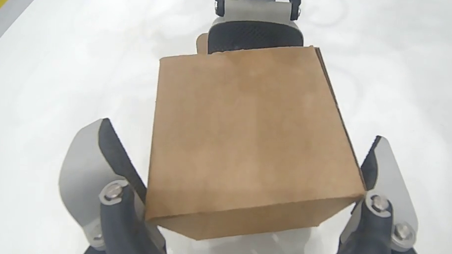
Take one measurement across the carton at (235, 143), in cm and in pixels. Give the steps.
True size ≈ 8.2 cm
Endpoints: (151, 151), (347, 134)
Size in pixels = √((347 - 151)² + (151 - 134)²) = 197 px
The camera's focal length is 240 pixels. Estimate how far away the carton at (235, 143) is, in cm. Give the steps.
Distance from the camera = focal length × true size / size in pixels = 240 × 8.2 / 197 = 10.0 cm
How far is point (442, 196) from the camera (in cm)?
16.3
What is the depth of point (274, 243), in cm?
14.9
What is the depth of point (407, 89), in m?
0.212
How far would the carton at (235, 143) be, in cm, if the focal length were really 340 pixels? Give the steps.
Distance from the camera = focal length × true size / size in pixels = 340 × 8.2 / 197 = 14.2 cm
